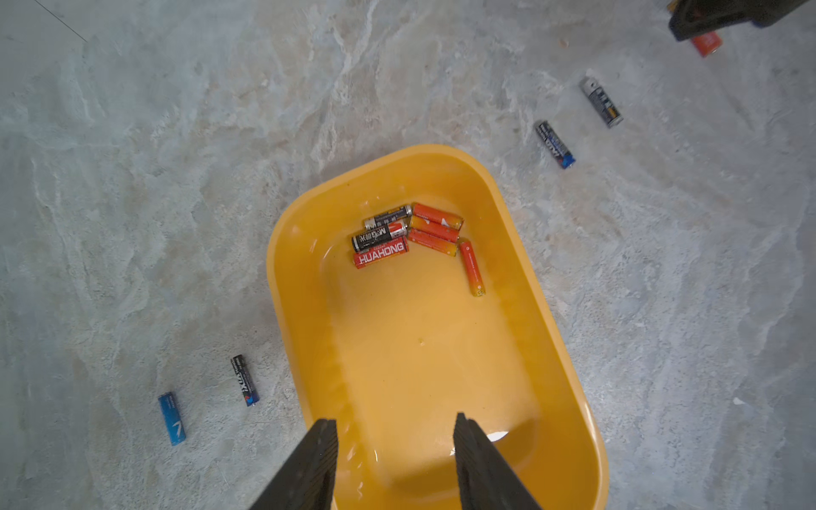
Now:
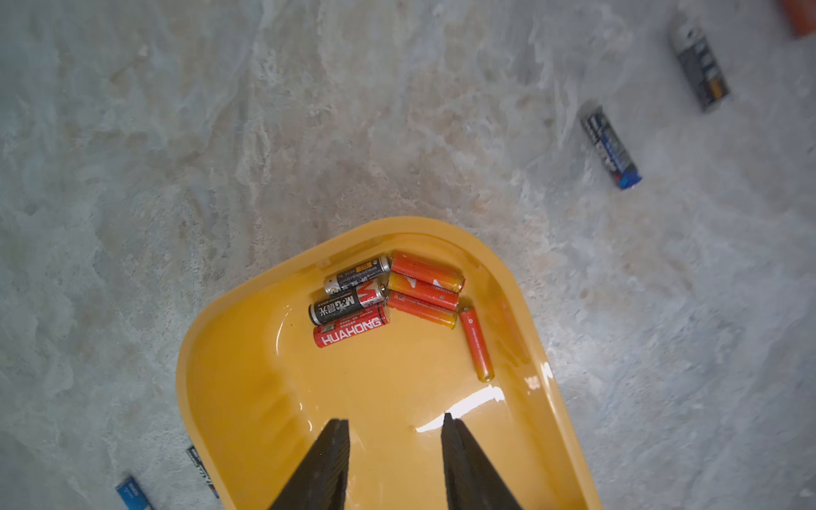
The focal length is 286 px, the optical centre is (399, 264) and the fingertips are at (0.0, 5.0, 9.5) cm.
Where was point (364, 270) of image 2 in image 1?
[394, 212]
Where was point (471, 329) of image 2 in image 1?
[468, 255]
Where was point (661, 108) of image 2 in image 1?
[583, 124]
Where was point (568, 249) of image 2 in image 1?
[534, 207]
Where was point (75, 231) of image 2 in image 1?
[185, 188]
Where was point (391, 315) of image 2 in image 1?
[410, 246]
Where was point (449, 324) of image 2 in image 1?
[450, 254]
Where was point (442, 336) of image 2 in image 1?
[446, 261]
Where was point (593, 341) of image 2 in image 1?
[557, 272]
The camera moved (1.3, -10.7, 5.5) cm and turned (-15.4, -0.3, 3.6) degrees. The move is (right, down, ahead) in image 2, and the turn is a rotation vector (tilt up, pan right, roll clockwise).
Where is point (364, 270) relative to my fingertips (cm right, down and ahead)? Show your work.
Match in image 1: (394, 212)
Lens distortion: small
Without the rotation = (394, 212) rotated by (15.4, 0.3, -3.6) degrees = (389, 127)
Disparity in y = 127 - 270 = -143 px
Pixels from centre = 127 - 264 = -137 px
Depth = (focal length × move down - pixels from centre × move ahead) / disparity = (286 × (-10.7) - (-137) × 5.5) / (-143) = (-3060.2 - (-753.5)) / (-143) = -2306.7 / (-143) = 16.1 cm
Right of the camera = (x - centre x) × depth / focal length = (364 - 399) × 16.1 / 286 = -2.0 cm
Down from the camera = (y - centre y) × depth / focal length = (270 - 264) × 16.1 / 286 = 0.3 cm
Offset = (right, down, depth) - fingertips = (-2.0, 0.3, 16.1) - (0.0, 5.0, 9.5) = (-2.0, -4.7, 6.6) cm
Would closing now pinch that exact spot? no
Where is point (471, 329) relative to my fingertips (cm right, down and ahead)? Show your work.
Match in image 1: (468, 255)
Lens distortion: small
Without the rotation = (468, 255) rotated by (15.4, 0.3, -3.6) degrees = (470, 171)
Disparity in y = 171 - 329 = -158 px
Pixels from centre = 171 - 264 = -93 px
Depth = (focal length × move down - pixels from centre × move ahead) / disparity = (286 × (-10.7) - (-93) × 5.5) / (-158) = (-3060.2 - (-511.5)) / (-158) = -2548.7 / (-158) = 16.1 cm
Right of the camera ≈ 4.1 cm
Down from the camera ≈ 3.4 cm
Offset = (right, down, depth) - fingertips = (4.1, 3.4, 16.1) - (0.0, 5.0, 9.5) = (4.1, -1.6, 6.6) cm
Would closing now pinch that exact spot? no
